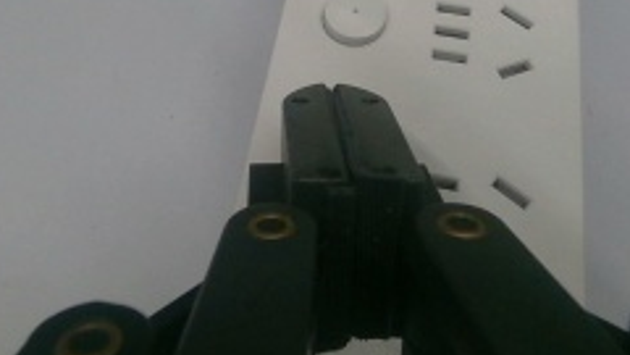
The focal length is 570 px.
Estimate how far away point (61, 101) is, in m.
0.159
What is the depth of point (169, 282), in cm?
13.7
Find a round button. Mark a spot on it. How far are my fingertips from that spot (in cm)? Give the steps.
Where the fingertips would meet: pixel (312, 130), depth: about 11.2 cm
Round button: pixel (353, 17), depth: about 13.0 cm
Ahead = object depth - fingertip depth = 13.0 - 11.2 = 1.8 cm
Right of the fingertips: about 1.1 cm
Down from the fingertips: about -2.5 cm
Straight-line distance = sqrt(ahead^2 + right^2 + down^2) = sqrt(1.8^2 + 1.1^2 + (-2.5)^2) = 3.3 cm
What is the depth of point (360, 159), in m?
0.077
